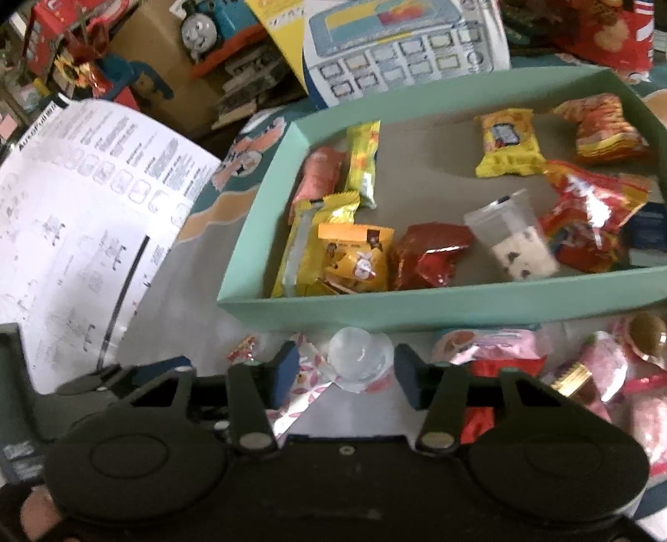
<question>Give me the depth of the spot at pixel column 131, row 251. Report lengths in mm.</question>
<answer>Roughly 407 mm from the viewpoint.</answer>
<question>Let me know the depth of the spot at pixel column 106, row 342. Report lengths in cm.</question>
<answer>Looks like 35.0 cm.</answer>
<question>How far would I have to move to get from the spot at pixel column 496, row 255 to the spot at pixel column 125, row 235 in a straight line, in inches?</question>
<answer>Around 19.9 in, point to point.</answer>
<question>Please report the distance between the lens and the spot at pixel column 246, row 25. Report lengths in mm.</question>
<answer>It's 464 mm away.</answer>
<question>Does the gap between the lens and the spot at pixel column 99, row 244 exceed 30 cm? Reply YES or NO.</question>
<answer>YES</answer>
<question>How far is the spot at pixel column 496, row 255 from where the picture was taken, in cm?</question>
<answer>About 18.1 cm from the camera.</answer>
